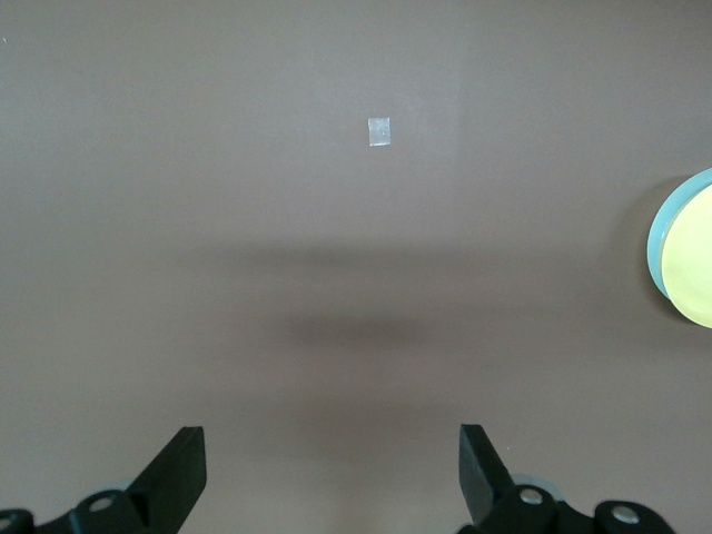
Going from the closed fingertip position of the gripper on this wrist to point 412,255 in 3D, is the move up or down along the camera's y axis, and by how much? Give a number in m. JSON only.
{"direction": "up", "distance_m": 0.082}

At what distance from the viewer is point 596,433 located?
0.57 m

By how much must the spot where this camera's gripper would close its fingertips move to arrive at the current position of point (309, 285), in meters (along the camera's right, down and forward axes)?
(-0.051, -0.046, 0.370)

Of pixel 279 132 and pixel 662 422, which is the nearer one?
pixel 279 132

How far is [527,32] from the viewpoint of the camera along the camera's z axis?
0.47 meters

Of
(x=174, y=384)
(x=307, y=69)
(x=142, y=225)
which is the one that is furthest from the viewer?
(x=174, y=384)

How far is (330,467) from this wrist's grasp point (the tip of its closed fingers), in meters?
0.48

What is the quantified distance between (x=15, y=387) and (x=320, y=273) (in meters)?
0.44

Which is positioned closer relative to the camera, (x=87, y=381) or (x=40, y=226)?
(x=40, y=226)

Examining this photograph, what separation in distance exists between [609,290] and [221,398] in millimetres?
514

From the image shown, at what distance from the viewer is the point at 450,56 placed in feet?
1.55

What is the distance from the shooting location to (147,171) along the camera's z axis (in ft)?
1.66

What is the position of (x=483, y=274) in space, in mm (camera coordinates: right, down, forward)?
(152, 3, 528)

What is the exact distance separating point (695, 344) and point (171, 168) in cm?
68.5

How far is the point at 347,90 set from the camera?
48.3 centimetres

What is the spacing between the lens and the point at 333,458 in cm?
58.9

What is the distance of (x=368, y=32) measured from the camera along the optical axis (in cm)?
46.9

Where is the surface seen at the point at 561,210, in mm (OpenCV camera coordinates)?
(240, -73, 510)

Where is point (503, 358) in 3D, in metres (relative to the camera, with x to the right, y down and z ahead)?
(0.185, 0.112, 0.553)

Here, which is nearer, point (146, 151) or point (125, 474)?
point (146, 151)

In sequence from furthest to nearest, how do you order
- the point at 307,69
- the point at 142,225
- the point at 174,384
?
the point at 174,384
the point at 142,225
the point at 307,69

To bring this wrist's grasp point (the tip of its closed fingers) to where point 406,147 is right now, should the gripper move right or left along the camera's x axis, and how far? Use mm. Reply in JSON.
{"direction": "right", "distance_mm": 64}

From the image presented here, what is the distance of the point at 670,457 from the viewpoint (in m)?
0.58

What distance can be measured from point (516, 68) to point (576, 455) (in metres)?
0.50

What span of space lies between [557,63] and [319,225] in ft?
1.06

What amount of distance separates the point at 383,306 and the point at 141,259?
304 millimetres

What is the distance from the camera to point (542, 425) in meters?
0.57
